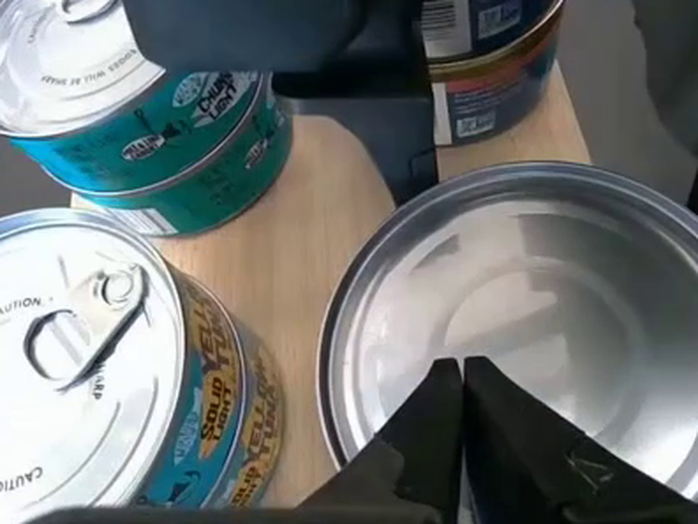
> Is the distance from the camera to the surface at (217, 258) greater than the distance to the surface at (601, 357)? Return a boolean.
true
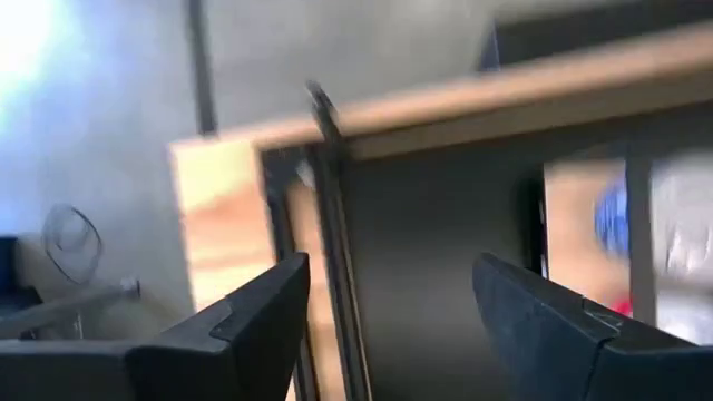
> Is the distance from the camera to the surface at (392, 251) greater than the distance to the surface at (216, 62)? Return a boolean.
false
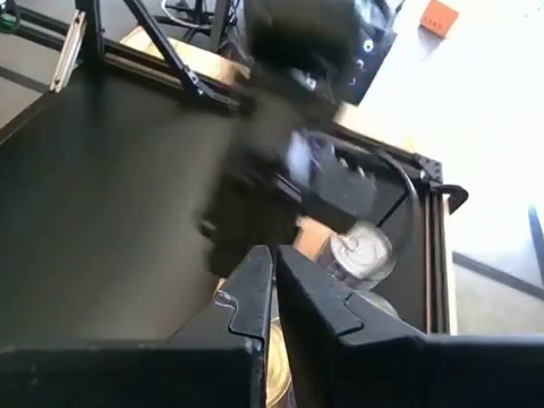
> Is the distance from the camera to the surface at (128, 108) greater than the distance to the surface at (243, 281)? Return a boolean.
true
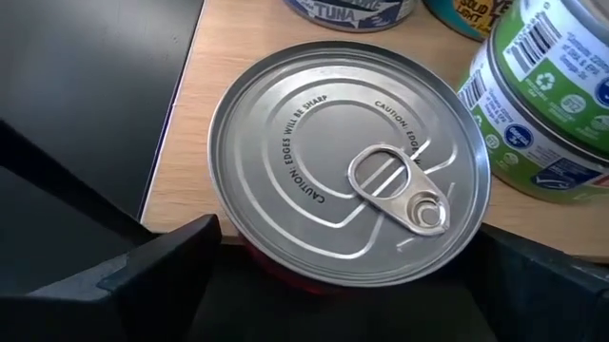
> Is the distance from the camera to the surface at (592, 274) greater than the distance to the surface at (361, 263)? Return a boolean.
false
